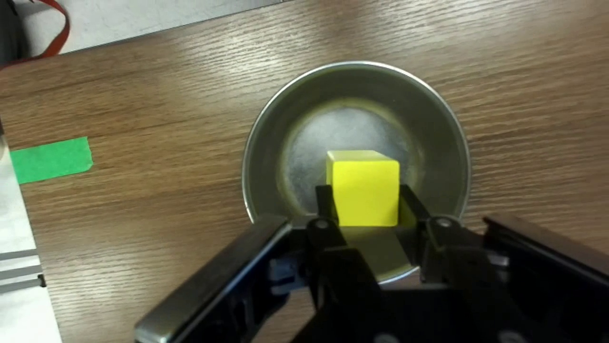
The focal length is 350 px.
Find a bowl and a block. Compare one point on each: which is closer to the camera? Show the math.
Bowl: pixel (356, 105), depth ≈ 22.5 cm
Block: pixel (362, 172), depth ≈ 15.7 cm
Compare the depths: 15.7 < 22.5
Closer to the camera: block
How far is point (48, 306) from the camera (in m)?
1.107
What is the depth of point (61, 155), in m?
0.251
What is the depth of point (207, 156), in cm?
24.2
